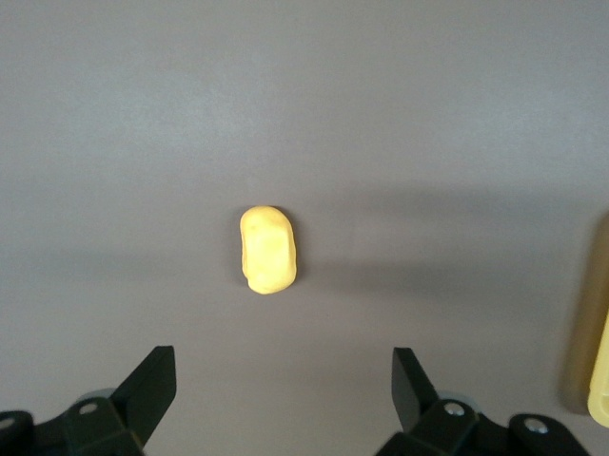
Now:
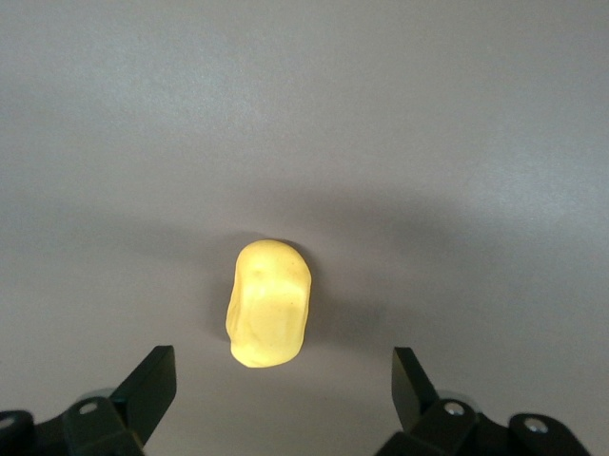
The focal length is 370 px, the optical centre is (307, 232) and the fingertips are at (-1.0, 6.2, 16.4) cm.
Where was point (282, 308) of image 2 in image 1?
[273, 246]
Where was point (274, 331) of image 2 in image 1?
[272, 262]
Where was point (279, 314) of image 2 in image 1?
[272, 250]
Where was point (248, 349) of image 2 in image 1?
[259, 279]
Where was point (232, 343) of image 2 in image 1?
[248, 279]
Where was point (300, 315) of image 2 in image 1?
[287, 249]
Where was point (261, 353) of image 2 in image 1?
[267, 280]
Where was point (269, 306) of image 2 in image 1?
[265, 246]
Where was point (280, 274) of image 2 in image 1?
[267, 223]
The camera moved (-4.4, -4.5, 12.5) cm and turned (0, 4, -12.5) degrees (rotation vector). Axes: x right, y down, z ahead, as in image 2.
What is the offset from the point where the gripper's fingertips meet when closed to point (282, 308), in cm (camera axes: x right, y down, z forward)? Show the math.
Same point in image 1: (273, 246)
Lens distortion: small
Corrected for the turn = (273, 246) rotated by (0, -4, 12.5) degrees = (245, 236)
Shift in y = 236 - 308 = -72 px
Pixels from centre = 236 - 232 = 4 px
Depth = (focal length * move down - pixels from centre * move ahead) / shift = (370 * (-4.5) - 4 * 12.5) / (-72) = (-1665 - 50) / (-72) = -1715 / (-72) = 23.8 cm
Right of the camera = (x - centre x) * depth / focal length = (282 - 307) * 23.8 / 370 = -1.6 cm
Down from the camera = (y - centre y) * depth / focal length = (308 - 232) * 23.8 / 370 = 4.9 cm
From the fingertips = (right, down, depth) - fingertips = (-1.6, 4.9, 23.8) - (-1.0, 6.2, 16.4) = (-0.6, -1.3, 7.4) cm
Would closing now pinch that exact spot? no
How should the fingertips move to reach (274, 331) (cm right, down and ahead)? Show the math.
Same point in image 1: (272, 262)
Lens distortion: small
Corrected for the turn = (272, 262) rotated by (0, -4, 12.5) degrees = (240, 251)
Shift in y = 251 - 331 = -80 px
Pixels from centre = 251 - 232 = 19 px
Depth = (focal length * move down - pixels from centre * move ahead) / shift = (370 * (-4.5) - 19 * 12.5) / (-80) = (-1665 - 237.5) / (-80) = -1902.5 / (-80) = 23.8 cm
Right of the camera = (x - centre x) * depth / focal length = (274 - 307) * 23.8 / 370 = -2.1 cm
Down from the camera = (y - centre y) * depth / focal length = (331 - 232) * 23.8 / 370 = 6.4 cm
From the fingertips = (right, down, depth) - fingertips = (-2.1, 6.4, 23.8) - (-1.0, 6.2, 16.4) = (-1.1, 0.2, 7.4) cm
Would closing now pinch that exact spot? no
